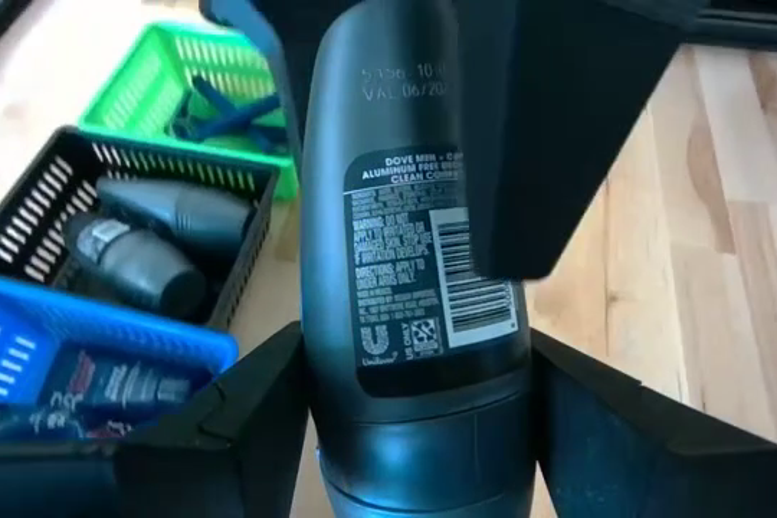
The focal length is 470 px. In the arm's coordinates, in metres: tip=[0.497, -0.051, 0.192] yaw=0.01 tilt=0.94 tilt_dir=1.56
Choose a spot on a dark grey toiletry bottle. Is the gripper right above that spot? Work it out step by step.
Dark grey toiletry bottle: pixel (416, 245)
Going straight down, the gripper lands at: (412, 345)
Error right in the image ≈ -0.003 m
Error up in the image ≈ 0.001 m
Image right, in the arm's axes = (cos(yaw), sin(yaw)) = (cos(0.01), sin(0.01)) = (1.000, 0.010)
Image up, in the arm's axes = (-sin(yaw), cos(yaw)) = (-0.010, 1.000)
Move = error right · image right + error up · image up = -0.003 · (1.000, 0.010) + 0.001 · (-0.010, 1.000) = (-0.003, 0.001) m
New position = tip + move = (0.497, -0.051) + (-0.003, 0.001) = (0.494, -0.050) m
Length of the move = √((-0.003)² + 0.001²) = 0.003 m
Lined up (within 0.02 m)? 0.003 < 0.02, so yes
